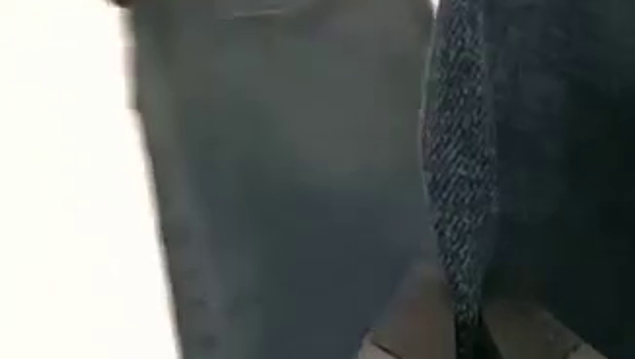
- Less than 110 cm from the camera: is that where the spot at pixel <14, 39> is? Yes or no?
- Yes
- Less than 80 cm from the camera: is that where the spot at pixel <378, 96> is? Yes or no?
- Yes
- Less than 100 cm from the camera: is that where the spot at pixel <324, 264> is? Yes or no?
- Yes
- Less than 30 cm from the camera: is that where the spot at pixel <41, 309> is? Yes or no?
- No
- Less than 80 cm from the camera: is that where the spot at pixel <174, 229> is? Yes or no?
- Yes
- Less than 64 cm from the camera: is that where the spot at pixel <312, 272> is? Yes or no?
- Yes
